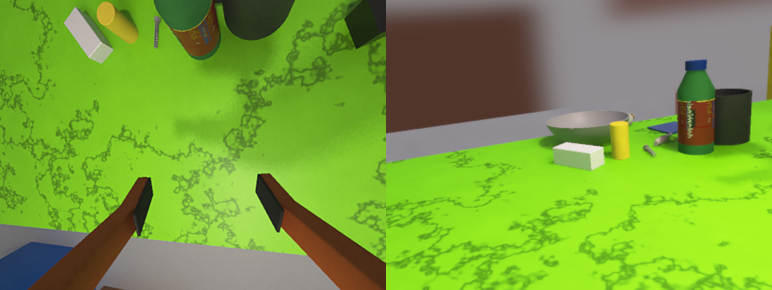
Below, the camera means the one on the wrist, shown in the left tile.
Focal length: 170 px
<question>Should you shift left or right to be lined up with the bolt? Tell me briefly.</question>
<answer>Left.</answer>
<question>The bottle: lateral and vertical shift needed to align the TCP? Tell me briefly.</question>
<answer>About 0.7 centimetres to the left and 11.2 centimetres up.</answer>
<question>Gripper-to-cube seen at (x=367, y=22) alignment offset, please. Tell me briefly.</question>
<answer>Jog 16.8 centimetres to the right and 11.7 centimetres up.</answer>
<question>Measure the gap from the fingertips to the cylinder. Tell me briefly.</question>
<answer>It measures 24.0 centimetres.</answer>
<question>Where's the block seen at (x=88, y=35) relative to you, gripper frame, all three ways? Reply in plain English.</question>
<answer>Estimate: 16.4 centimetres to the left, 12.2 centimetres up and 20.5 centimetres forward.</answer>
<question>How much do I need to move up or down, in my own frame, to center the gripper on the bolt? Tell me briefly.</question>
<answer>Estimate: 12.8 centimetres up.</answer>
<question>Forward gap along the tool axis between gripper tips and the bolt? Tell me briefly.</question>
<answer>Around 19.9 centimetres forward.</answer>
